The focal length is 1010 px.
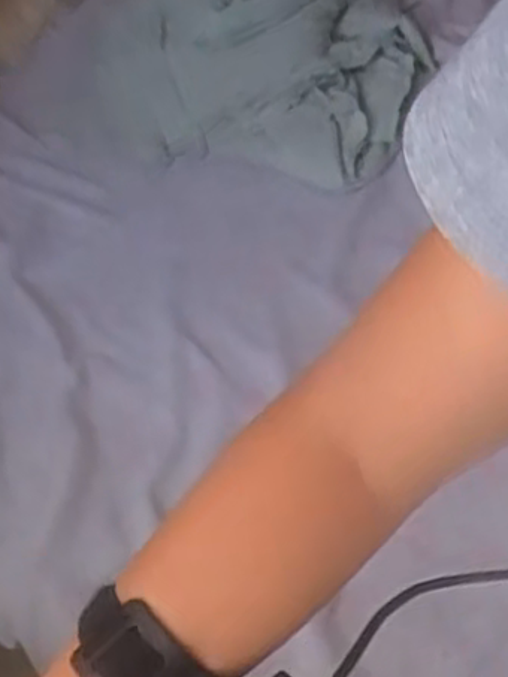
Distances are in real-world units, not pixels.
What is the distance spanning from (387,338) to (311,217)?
1084 mm

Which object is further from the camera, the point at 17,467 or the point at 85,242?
the point at 85,242

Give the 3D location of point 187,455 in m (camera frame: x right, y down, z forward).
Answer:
(-0.077, 0.135, 1.153)

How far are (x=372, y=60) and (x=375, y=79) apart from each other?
42 millimetres

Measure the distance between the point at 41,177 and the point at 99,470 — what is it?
590 mm

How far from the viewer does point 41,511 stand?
1.11 m

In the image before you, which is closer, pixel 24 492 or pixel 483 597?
pixel 483 597

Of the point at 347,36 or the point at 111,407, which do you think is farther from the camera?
the point at 347,36

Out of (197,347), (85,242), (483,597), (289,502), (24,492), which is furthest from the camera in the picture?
(85,242)

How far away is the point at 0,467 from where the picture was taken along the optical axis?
115.4 cm

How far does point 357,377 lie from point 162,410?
84.8 cm

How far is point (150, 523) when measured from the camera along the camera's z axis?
1.11 m

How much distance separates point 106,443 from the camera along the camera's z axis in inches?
45.86

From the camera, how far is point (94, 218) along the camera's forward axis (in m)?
1.50

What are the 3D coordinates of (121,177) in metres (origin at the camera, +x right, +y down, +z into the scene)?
(-0.199, -0.241, 1.526)

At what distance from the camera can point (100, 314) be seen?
4.402ft

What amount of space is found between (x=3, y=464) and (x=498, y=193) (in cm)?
98.6

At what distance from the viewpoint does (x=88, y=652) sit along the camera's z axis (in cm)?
36.7

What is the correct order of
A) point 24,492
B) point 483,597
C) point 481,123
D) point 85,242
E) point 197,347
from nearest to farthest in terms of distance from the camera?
point 481,123 → point 483,597 → point 24,492 → point 197,347 → point 85,242

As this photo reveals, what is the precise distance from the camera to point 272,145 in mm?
1505

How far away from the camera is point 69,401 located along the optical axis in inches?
47.48

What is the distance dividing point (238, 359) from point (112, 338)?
0.626 feet

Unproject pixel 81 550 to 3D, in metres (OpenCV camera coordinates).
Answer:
(-0.191, 0.234, 1.088)
